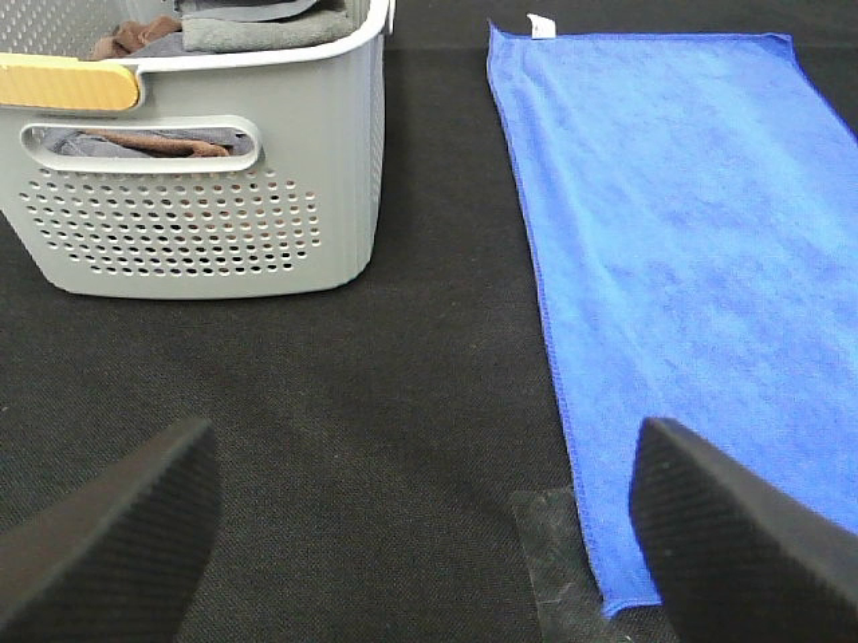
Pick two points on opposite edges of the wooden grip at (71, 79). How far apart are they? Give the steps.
True size ≈ 2.6 cm
Edge pixels: (70, 112), (73, 58)
Apparent size = √((73 - 70)² + (112 - 58)²) = 54 px
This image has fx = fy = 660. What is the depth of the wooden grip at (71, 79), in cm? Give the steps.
Depth = focal length · true size / apparent size = 660 · 2.6 / 54 = 31.8 cm
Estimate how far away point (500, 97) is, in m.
0.649
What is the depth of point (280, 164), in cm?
37.2
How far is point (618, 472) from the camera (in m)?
0.387
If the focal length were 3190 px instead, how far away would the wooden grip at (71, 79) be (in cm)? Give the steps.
Depth = focal length · true size / apparent size = 3190 · 2.6 / 54 = 153.6 cm
